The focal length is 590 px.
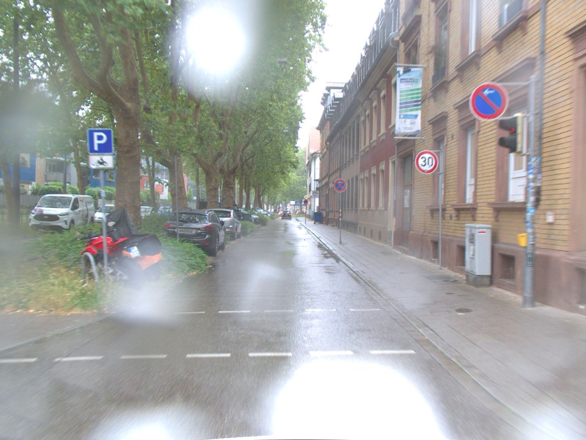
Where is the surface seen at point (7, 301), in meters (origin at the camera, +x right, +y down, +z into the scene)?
(-4.61, 1.25, 9.59)

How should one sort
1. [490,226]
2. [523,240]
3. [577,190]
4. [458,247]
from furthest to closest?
[458,247], [490,226], [523,240], [577,190]

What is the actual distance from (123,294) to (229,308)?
2063 millimetres

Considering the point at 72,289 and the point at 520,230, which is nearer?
the point at 72,289

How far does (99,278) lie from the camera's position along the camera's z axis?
33.7 ft

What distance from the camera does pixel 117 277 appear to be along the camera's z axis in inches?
448

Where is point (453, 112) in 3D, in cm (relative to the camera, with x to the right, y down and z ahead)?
(268, -171, 982)

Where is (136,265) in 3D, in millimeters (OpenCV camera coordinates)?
(-3009, 830, 11432)

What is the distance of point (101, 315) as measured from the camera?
9416mm

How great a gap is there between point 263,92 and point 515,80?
2672 centimetres

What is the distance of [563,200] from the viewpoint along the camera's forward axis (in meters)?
9.22

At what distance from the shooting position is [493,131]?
14966mm

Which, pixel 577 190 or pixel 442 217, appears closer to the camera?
pixel 577 190

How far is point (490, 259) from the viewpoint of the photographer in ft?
39.3

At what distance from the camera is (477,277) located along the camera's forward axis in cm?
1207

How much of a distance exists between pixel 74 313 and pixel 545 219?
7843 mm

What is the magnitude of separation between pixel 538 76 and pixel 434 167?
5.26 m

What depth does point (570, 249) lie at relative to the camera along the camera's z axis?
29.5 feet

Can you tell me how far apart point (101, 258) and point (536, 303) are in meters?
7.35

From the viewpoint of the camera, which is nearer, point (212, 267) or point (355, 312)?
point (355, 312)

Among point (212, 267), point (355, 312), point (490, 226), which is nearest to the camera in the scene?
point (355, 312)

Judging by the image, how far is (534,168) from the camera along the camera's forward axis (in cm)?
1025

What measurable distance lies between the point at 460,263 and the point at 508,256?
312 centimetres
